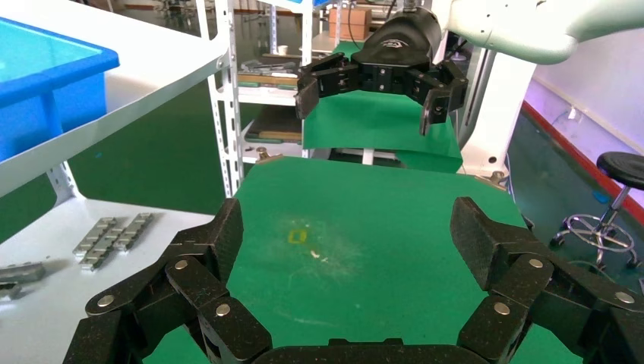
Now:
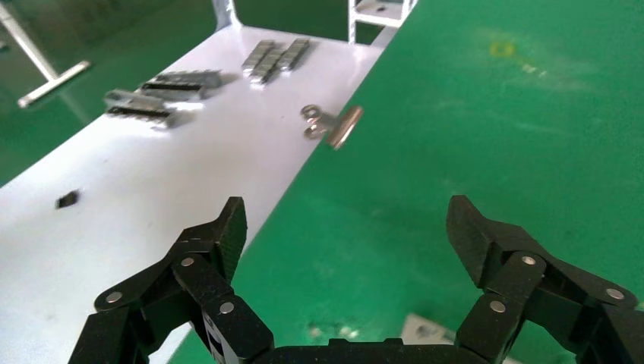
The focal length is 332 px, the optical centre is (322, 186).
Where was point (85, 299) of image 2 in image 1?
out of view
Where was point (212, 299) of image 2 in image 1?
on the gripper
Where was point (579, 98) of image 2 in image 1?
[347, 284]
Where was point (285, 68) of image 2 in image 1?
[122, 248]
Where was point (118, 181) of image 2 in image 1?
out of view
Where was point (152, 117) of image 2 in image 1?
out of view
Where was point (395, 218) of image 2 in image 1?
out of view
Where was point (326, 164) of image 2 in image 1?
out of view
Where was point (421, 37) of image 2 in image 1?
hidden
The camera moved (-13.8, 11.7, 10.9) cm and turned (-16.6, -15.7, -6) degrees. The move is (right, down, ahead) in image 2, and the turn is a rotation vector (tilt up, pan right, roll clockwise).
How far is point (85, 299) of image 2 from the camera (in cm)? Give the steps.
Same point in image 1: out of view, so can't triangulate
Depth by eye ≈ 40.4 cm
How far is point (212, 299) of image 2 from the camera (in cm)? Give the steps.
Same point in image 1: it moves with the camera, so can't triangulate
Depth by eye ≈ 9.2 cm
